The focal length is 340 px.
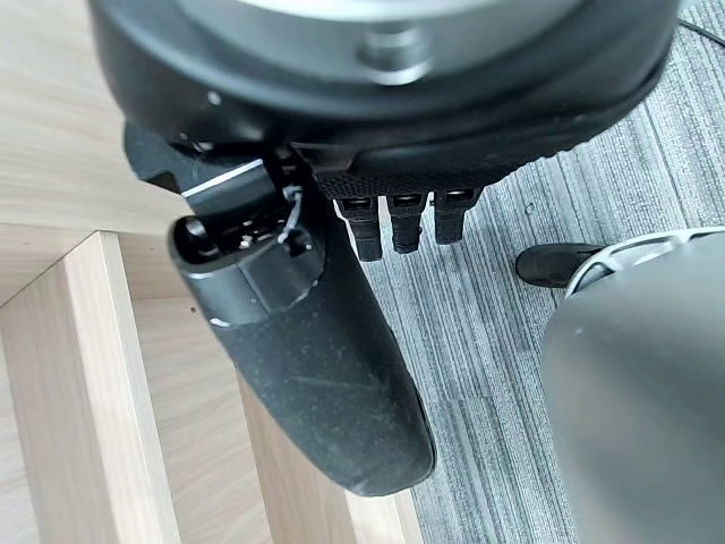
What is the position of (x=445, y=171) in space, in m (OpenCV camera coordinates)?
(0.017, -0.022, 0.068)

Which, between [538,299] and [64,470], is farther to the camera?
[538,299]

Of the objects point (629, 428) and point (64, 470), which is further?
point (64, 470)

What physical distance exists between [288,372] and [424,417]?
0.147 feet

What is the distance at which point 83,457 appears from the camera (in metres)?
0.356

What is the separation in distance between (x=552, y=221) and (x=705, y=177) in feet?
0.642

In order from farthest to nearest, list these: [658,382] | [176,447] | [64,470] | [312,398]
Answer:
[176,447], [64,470], [658,382], [312,398]

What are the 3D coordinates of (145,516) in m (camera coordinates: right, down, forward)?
(-0.192, 0.208, 0.306)

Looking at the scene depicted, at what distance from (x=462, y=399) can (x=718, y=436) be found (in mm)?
557

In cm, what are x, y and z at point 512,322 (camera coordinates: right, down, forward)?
(25.5, 6.6, 57.6)

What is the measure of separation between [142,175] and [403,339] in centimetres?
63.3

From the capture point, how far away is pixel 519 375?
577 mm

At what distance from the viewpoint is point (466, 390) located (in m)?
0.620

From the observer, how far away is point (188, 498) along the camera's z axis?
0.552 meters

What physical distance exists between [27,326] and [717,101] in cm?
93.5

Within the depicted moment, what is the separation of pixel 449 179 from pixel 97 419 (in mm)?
409

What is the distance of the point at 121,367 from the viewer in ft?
1.022

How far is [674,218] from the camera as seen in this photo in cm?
48.5

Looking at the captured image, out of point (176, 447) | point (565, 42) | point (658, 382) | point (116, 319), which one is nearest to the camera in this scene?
point (565, 42)

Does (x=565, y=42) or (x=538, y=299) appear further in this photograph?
(x=538, y=299)

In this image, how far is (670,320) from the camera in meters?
0.133

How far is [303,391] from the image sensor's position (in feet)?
0.222

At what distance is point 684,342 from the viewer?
0.121m
